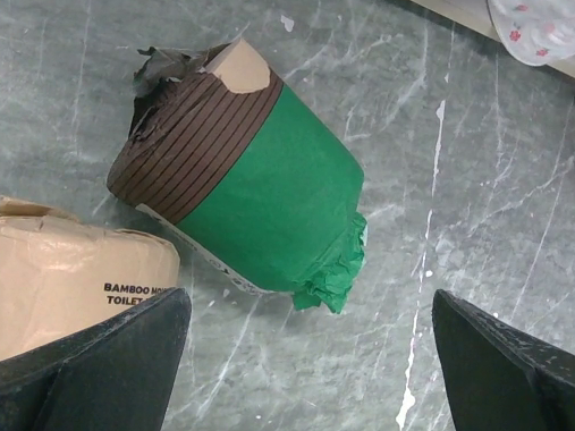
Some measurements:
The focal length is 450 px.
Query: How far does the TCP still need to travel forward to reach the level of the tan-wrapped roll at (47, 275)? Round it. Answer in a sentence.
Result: For the fingertips to be even with the tan-wrapped roll at (47, 275), the arm must advance 3 cm.
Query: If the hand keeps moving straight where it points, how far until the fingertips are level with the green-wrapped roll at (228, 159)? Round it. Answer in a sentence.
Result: The axial distance from the jaws to the green-wrapped roll at (228, 159) is 10 cm.
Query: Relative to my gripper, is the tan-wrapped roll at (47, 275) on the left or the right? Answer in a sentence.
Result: Horizontally, the tan-wrapped roll at (47, 275) is offset from the gripper to the left.
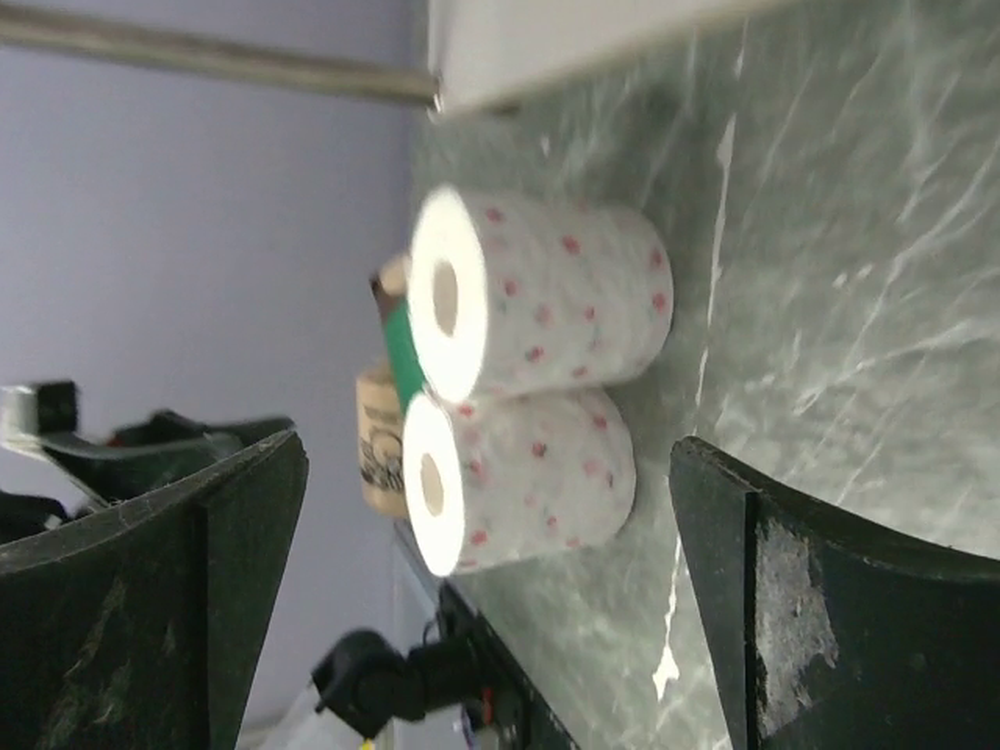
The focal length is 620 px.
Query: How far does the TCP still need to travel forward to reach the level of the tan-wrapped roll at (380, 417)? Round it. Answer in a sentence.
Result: For the fingertips to be even with the tan-wrapped roll at (380, 417), the arm must advance 22 cm.
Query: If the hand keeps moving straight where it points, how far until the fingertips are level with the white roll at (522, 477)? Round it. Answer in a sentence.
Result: The axial distance from the jaws to the white roll at (522, 477) is 9 cm.
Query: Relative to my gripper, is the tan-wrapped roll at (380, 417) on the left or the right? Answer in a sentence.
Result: Horizontally, the tan-wrapped roll at (380, 417) is offset from the gripper to the left.
